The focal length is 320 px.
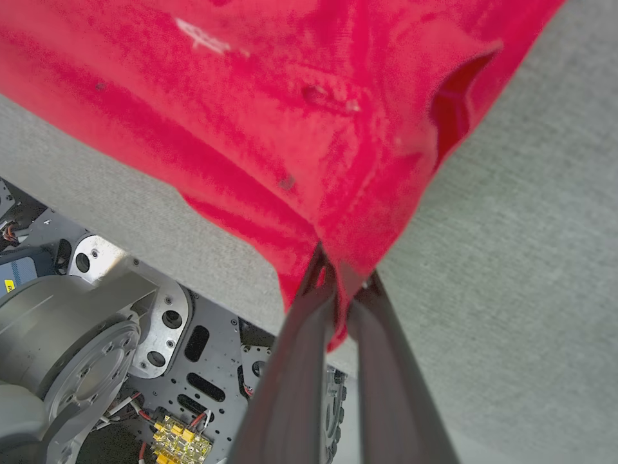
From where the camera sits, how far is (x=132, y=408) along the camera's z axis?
44.9 cm

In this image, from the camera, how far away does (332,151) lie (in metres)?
0.102

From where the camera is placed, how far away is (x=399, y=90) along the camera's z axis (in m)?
0.088

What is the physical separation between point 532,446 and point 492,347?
0.062 metres

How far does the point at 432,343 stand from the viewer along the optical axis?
0.128m

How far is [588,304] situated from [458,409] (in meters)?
0.074

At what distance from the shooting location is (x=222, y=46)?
10.2 centimetres

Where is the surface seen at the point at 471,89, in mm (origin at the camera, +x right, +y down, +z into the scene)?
(47, -41, 86)

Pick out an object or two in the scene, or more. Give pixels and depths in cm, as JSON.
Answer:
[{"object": "red hem", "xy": [311, 149], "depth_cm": 10.4}]

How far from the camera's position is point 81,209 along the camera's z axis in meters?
0.163

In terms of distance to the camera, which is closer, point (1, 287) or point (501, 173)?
point (501, 173)

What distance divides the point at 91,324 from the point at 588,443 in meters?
0.389

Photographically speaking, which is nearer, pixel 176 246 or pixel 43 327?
pixel 176 246

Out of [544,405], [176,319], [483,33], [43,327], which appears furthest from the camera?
[176,319]

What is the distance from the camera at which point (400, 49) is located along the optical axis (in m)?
0.084

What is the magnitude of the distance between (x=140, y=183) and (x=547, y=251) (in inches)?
6.39

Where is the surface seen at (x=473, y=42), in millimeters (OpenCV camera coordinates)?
(44, -51, 79)

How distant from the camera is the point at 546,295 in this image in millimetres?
106
